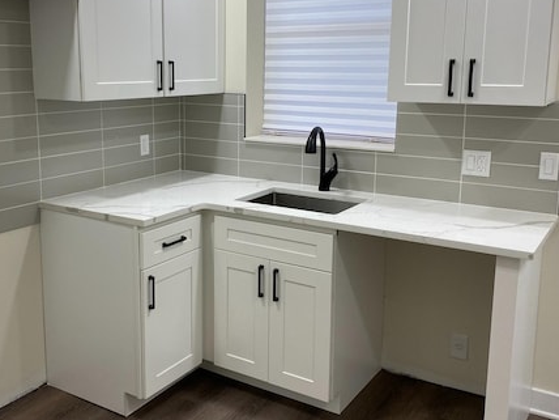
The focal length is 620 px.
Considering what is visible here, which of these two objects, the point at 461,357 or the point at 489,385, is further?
the point at 461,357

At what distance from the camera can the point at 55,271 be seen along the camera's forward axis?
9.29 feet

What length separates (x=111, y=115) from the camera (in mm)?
3105

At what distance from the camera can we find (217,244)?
2896mm

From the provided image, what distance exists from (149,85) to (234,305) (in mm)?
1102

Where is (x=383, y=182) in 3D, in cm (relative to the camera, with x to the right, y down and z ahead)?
(50, -14, 306)

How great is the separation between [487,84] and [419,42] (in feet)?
1.03

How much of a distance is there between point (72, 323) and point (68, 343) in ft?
0.35

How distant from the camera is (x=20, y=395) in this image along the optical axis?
9.40 feet

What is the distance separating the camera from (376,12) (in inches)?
122

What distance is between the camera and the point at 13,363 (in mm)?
2809

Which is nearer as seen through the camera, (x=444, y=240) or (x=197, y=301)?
(x=444, y=240)

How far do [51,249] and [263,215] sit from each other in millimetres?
1001

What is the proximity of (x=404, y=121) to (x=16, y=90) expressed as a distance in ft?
5.80

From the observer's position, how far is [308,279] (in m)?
2.69

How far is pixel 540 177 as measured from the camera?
8.94 feet

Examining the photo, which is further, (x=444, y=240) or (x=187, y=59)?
(x=187, y=59)

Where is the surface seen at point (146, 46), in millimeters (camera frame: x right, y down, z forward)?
(-616, -759, 2812)

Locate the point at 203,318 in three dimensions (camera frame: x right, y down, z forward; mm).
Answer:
(-371, 521, 3019)

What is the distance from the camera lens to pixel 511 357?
2.33 meters

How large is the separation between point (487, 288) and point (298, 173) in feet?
3.46
